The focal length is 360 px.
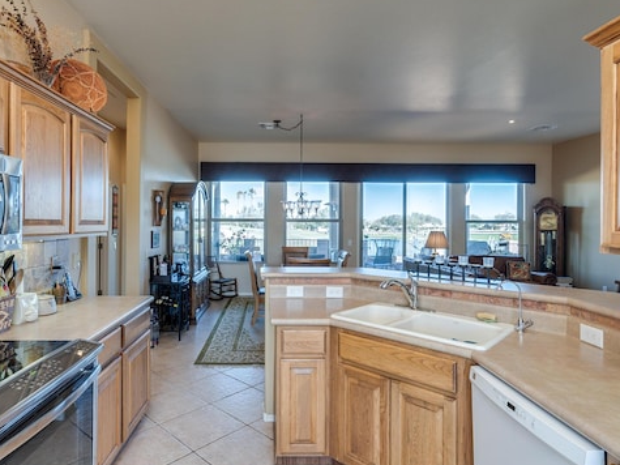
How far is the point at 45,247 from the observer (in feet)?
7.44

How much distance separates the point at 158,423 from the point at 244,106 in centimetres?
374

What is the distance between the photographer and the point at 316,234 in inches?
295

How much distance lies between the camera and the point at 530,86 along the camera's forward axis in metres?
4.30

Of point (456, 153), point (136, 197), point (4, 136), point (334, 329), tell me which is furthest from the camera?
point (456, 153)

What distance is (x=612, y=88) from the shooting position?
1365 millimetres

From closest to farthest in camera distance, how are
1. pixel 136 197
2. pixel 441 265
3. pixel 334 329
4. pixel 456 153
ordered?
pixel 334 329
pixel 441 265
pixel 136 197
pixel 456 153

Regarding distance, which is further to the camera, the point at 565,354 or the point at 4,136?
the point at 565,354

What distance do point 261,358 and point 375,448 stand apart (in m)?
2.08

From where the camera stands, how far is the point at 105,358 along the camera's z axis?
184 centimetres

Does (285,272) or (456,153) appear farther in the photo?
(456,153)

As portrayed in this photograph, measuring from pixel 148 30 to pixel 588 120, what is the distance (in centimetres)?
633

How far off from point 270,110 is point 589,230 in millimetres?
6028

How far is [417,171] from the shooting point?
732 centimetres

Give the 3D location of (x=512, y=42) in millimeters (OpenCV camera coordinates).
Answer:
(1699, -1621, 3191)

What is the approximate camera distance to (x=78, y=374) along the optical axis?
4.93 ft

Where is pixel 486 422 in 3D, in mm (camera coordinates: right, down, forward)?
(698, 761, 1557)

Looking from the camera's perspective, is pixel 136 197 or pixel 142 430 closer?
pixel 142 430

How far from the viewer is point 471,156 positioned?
7514 millimetres

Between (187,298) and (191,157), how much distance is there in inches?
107

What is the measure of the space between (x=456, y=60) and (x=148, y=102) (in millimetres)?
3335

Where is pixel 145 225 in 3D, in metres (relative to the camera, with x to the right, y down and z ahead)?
(-1.92, -0.09, 4.01)

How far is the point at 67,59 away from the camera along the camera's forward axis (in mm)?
1995
